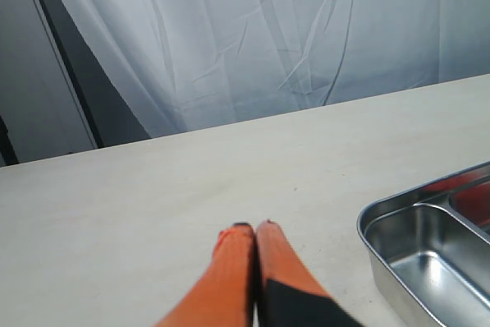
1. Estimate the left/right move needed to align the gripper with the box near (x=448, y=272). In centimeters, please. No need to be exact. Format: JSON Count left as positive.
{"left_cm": -17}
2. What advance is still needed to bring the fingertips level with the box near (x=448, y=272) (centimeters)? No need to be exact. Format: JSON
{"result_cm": 18}
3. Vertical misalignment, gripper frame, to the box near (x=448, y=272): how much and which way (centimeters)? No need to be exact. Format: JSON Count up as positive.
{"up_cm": -15}
